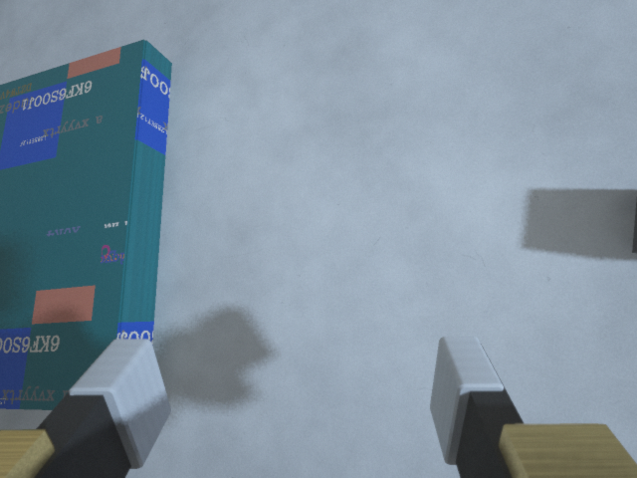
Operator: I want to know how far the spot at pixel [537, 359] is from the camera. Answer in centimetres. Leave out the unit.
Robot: 13.3
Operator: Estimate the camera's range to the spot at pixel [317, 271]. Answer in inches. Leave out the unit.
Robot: 6.8
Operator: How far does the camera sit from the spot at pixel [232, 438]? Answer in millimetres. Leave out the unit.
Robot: 171
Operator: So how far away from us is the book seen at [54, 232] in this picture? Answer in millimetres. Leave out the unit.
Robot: 211
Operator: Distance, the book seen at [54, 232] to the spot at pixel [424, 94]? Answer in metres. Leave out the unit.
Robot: 0.220
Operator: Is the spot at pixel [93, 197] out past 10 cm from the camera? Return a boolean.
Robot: true
